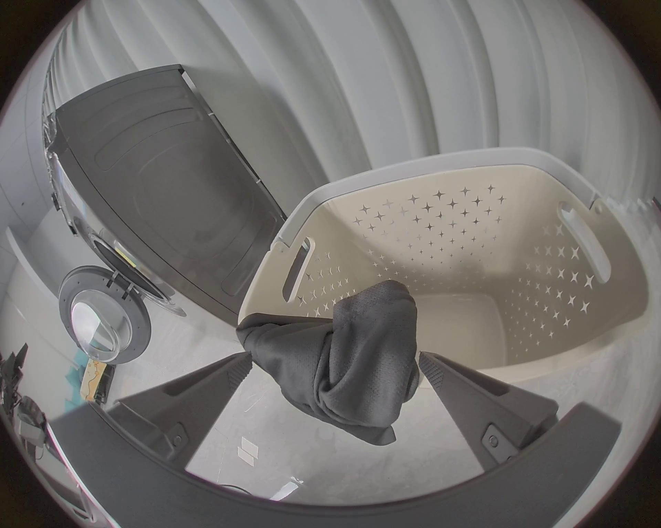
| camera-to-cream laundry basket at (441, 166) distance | 207 millimetres |
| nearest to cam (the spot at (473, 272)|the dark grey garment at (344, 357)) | the dark grey garment at (344, 357) |
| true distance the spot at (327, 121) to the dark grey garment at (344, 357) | 506 millimetres |
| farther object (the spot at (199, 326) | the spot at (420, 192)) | the spot at (199, 326) |
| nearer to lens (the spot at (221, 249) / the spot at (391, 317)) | the spot at (391, 317) |
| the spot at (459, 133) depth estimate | 316 millimetres |
